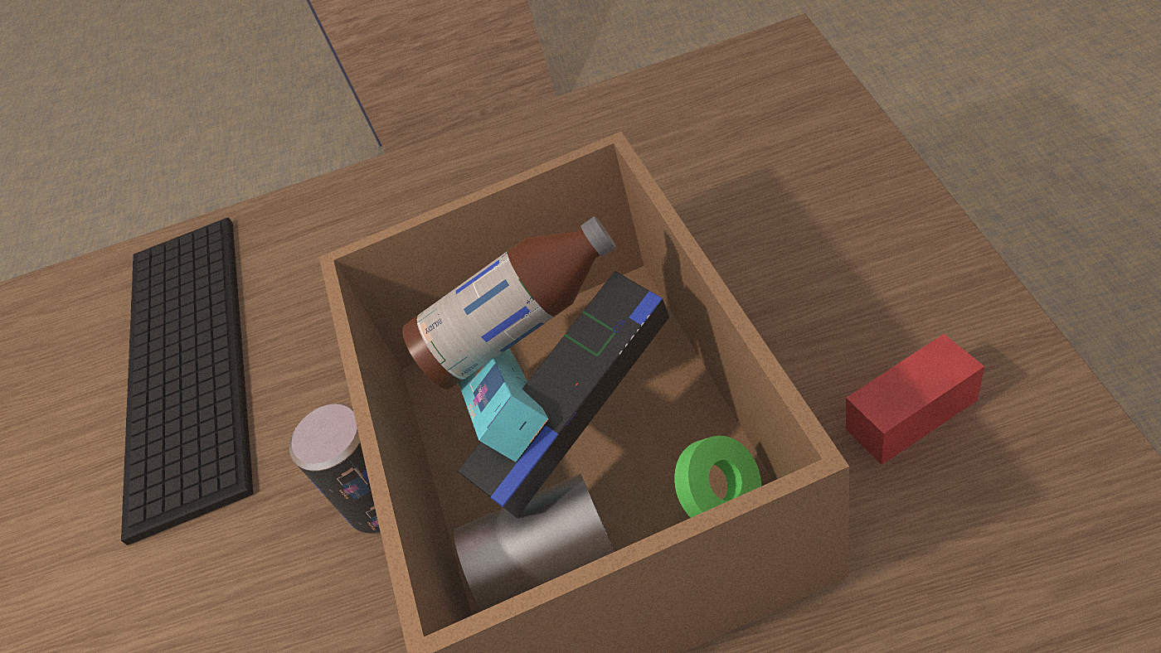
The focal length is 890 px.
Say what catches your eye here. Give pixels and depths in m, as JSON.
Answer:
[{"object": "mug", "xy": [531, 543], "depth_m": 0.669}]

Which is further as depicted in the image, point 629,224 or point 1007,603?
point 629,224

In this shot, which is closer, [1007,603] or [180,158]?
[1007,603]

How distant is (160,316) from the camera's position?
3.439 ft

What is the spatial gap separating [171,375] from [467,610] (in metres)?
0.471

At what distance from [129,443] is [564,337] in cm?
52.8

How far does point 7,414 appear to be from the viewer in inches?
40.37

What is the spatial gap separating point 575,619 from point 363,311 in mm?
391

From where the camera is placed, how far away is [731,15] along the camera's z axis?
2.364 metres

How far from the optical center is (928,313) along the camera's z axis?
32.76 inches

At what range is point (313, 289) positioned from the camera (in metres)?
1.044

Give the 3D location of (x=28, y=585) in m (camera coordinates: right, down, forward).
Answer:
(-0.534, 0.251, 0.865)

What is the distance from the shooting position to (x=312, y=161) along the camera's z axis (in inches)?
93.28

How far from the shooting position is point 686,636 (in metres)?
0.667

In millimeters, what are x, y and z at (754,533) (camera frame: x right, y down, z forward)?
(114, 136, 586)

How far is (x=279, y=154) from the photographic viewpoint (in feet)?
7.952

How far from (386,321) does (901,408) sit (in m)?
0.481

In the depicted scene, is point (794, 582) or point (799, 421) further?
point (794, 582)
